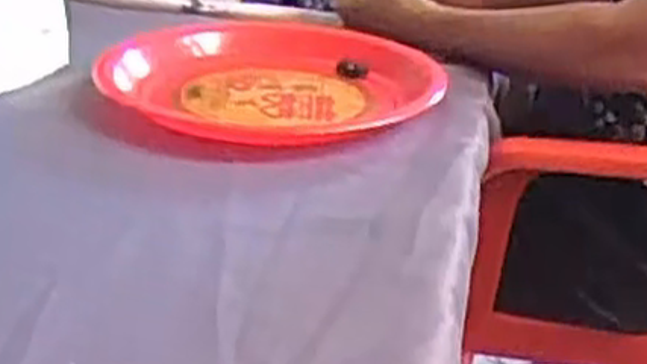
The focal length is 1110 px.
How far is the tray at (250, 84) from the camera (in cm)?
82.9
